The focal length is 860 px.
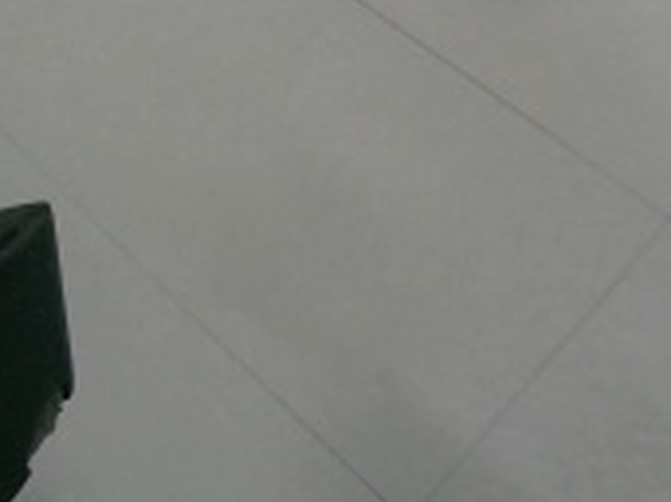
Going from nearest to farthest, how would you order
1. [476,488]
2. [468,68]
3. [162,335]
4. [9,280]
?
[9,280]
[476,488]
[162,335]
[468,68]

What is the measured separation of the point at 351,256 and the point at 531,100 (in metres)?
0.063

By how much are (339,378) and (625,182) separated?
84 mm

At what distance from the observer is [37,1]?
0.246 metres

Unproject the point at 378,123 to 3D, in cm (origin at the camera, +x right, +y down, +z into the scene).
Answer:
(1.1, -3.3, 21.8)

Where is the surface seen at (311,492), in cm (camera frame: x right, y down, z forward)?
(-0.4, 5.0, 18.3)

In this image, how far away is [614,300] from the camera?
19.2 centimetres

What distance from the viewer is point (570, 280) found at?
19.5 cm

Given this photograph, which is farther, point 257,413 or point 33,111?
point 33,111

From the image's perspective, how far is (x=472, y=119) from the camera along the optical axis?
0.215m

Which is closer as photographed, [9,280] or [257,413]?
[9,280]

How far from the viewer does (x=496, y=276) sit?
0.198 metres

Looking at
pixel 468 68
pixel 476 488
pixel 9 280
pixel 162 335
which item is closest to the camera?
pixel 9 280

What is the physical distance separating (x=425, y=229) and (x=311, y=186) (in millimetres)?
31

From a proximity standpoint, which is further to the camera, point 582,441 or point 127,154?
point 127,154

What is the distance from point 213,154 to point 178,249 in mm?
27

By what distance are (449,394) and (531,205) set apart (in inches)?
1.98

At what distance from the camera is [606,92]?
21.4 cm

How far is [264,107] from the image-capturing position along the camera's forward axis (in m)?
0.223

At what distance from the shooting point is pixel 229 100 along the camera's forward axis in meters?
0.225

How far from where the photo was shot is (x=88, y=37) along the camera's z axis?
23.9 cm

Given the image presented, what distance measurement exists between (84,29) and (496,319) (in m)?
0.140

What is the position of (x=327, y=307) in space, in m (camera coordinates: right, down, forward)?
(-0.001, 0.013, 0.199)
